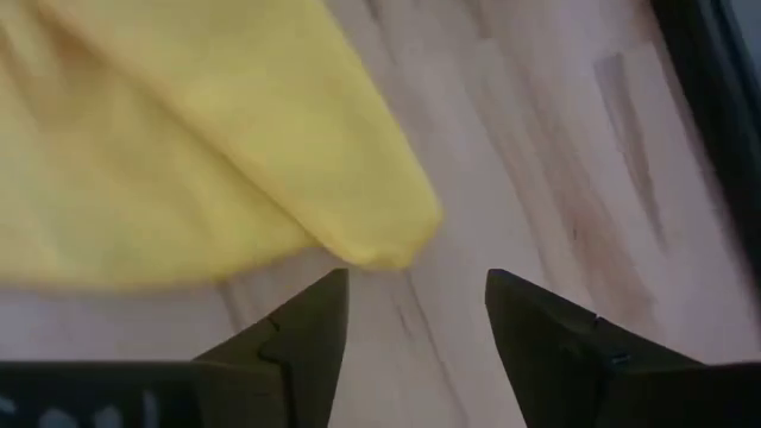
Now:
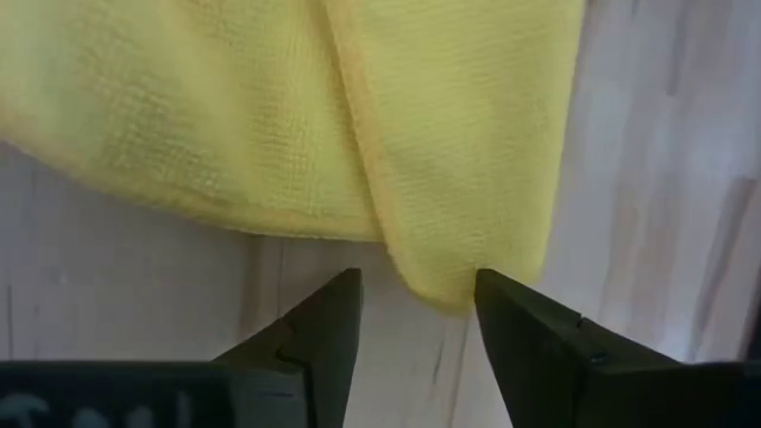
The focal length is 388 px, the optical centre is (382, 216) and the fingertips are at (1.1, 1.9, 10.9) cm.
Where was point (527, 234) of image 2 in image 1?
[414, 198]
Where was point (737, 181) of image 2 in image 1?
[603, 62]
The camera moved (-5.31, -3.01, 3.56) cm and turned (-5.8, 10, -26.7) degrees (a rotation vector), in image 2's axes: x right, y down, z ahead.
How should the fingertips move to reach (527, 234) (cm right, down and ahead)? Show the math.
Same point in image 1: (414, 198)
Lens distortion: small
With the camera's turn undone = (414, 198) rotated by (5.8, -10, 26.7) degrees = (362, 161)
Disparity in x = 362 − 527 = -165 px
Pixels from centre = 362 − 382 = -20 px
Depth = (focal length × move right − pixels from centre × move ahead) ÷ disparity = (388 × (-5.31) − (-20) × 3.56) ÷ (-165) = (-2060.28 − (-71.2)) ÷ (-165) = -1989.08 ÷ (-165) = 12.1 cm
Right of the camera = (x − centre x) × depth ÷ focal length = (527 − 382) × 12.1 ÷ 388 = 4.5 cm
Down from the camera = (y − centre y) × depth ÷ focal length = (234 − 216) × 12.1 ÷ 388 = 0.6 cm
Offset = (right, down, depth) − fingertips = (4.5, 0.6, 12.1) − (1.1, 1.9, 10.9) = (3.4, -1.3, 1.2) cm
If I closed now, would that point be between the fingertips? no
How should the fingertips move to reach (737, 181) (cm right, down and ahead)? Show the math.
Same point in image 1: (603, 62)
Lens distortion: small
With the camera's turn undone = (603, 62) rotated by (5.8, -10, 26.7) degrees = (578, 129)
Disparity in x = 578 − 737 = -159 px
Pixels from centre = 578 − 382 = 196 px
Depth = (focal length × move right − pixels from centre × move ahead) ÷ disparity = (388 × (-5.31) − 196 × 3.56) ÷ (-159) = (-2060.28 − 697.76) ÷ (-159) = -2758.04 ÷ (-159) = 17.3 cm
Right of the camera ≈ 16.1 cm
Down from the camera ≈ -1.6 cm
Offset = (right, down, depth) − fingertips = (16.1, -1.6, 17.3) − (1.1, 1.9, 10.9) = (15.0, -3.5, 6.4) cm
If I closed now, would that point be between the fingertips? no
